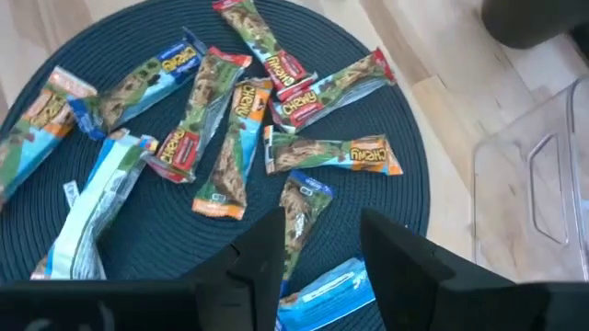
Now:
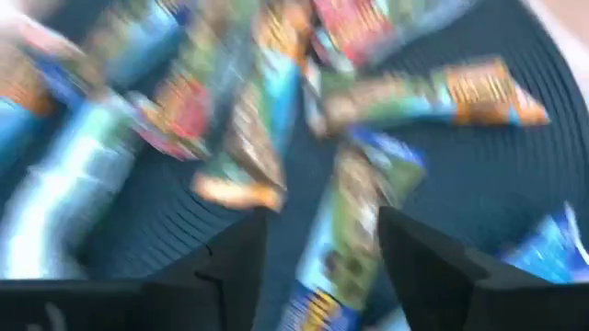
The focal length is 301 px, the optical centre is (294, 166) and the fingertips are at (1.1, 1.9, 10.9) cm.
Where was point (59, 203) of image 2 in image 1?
[91, 210]
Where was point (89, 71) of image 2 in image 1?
[110, 114]
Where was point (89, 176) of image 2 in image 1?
[112, 191]
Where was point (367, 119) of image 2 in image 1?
[300, 167]
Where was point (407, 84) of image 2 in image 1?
[326, 146]
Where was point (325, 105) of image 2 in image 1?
[275, 156]
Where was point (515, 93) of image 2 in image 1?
[388, 156]
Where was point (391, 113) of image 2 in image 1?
[315, 164]
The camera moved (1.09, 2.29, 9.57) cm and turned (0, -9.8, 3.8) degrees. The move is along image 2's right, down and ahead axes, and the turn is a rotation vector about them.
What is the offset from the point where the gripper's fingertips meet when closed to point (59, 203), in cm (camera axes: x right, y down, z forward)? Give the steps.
Same point in image 1: (91, 210)
Lens distortion: small
With the camera's turn undone = (91, 210) rotated by (0, 9.8, -3.8) degrees = (162, 217)
Parallax in x = 162 - 59 = 103 px
Pixels from centre = 162 - 294 = -132 px
Depth = (focal length · move right - pixels from centre · move ahead) / parallax = (301 · 1.09 - (-132) · 9.57) / 103 = (328.09 - (-1263.24)) / 103 = 1591.33 / 103 = 15.4 cm
Right of the camera ≈ -12.2 cm
Down from the camera ≈ 1.9 cm
Offset = (right, down, depth) - fingertips = (-12.2, 1.9, 15.4) - (1.1, 1.9, 10.9) = (-13.3, 0.0, 4.5) cm
Is that point where the fingertips would close? no
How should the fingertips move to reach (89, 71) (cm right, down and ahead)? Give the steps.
Same point in image 1: (110, 114)
Lens distortion: small
With the camera's turn undone = (110, 114) rotated by (0, 9.8, -3.8) degrees = (172, 128)
Parallax in x = 172 - 89 = 83 px
Pixels from centre = 172 - 294 = -122 px
Depth = (focal length · move right - pixels from centre · move ahead) / parallax = (301 · 1.09 - (-122) · 9.57) / 83 = (328.09 - (-1167.54)) / 83 = 1495.63 / 83 = 18.0 cm
Right of the camera ≈ -12.4 cm
Down from the camera ≈ -5.8 cm
Offset = (right, down, depth) - fingertips = (-12.4, -5.8, 18.0) - (1.1, 1.9, 10.9) = (-13.5, -7.7, 7.1) cm
Is that point where the fingertips would close? no
